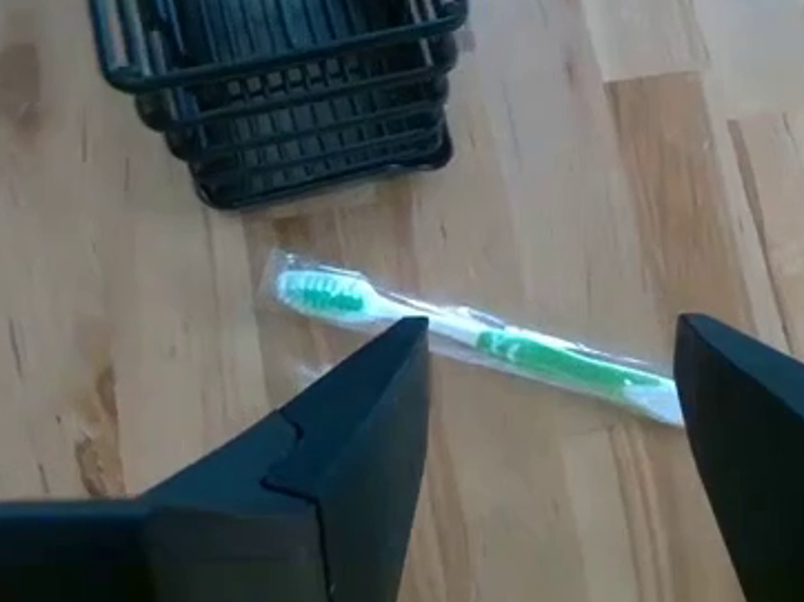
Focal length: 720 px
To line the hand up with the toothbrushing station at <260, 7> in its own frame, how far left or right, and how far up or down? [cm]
9.1 centimetres to the left and 3.7 centimetres up
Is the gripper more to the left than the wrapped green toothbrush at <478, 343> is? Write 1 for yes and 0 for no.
0
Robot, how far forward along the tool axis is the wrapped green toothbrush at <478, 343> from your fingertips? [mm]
~107 millimetres
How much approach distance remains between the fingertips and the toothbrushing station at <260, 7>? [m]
~0.160 metres
